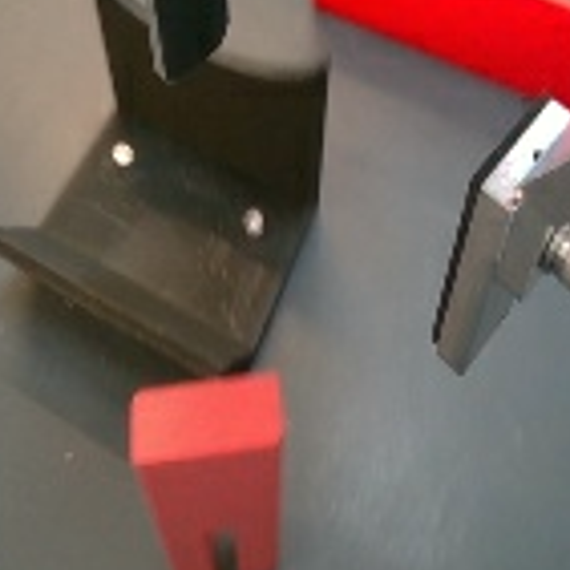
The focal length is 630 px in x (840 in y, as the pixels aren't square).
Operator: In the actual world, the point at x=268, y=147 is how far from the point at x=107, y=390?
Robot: 11.4 centimetres.
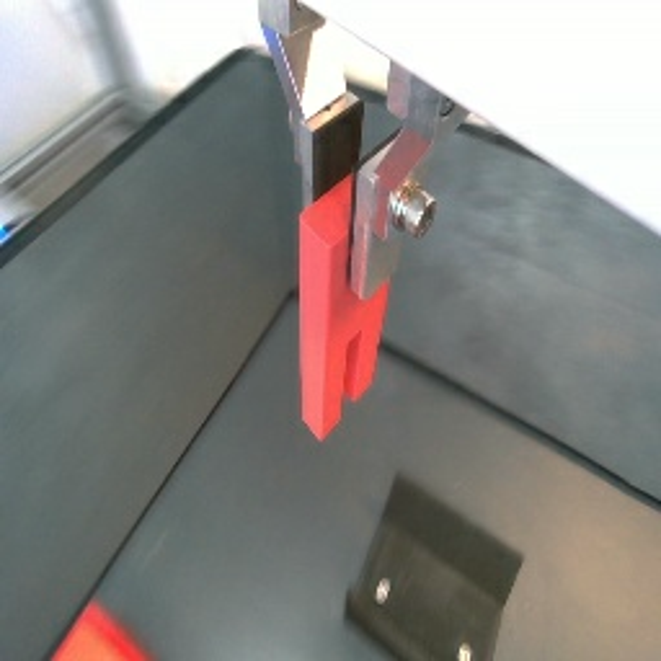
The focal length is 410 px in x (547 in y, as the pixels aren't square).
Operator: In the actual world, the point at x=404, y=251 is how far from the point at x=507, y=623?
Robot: 29.9 centimetres.
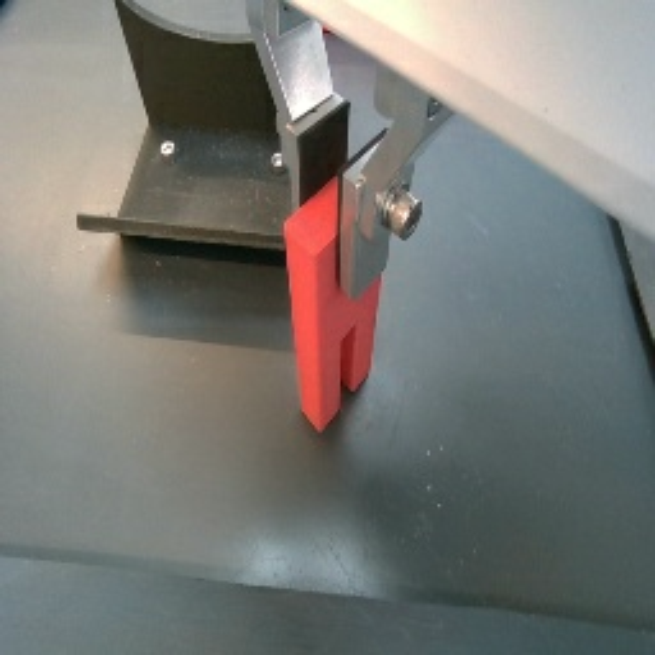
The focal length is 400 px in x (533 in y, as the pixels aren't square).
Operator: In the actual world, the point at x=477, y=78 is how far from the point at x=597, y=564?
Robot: 19.6 centimetres.
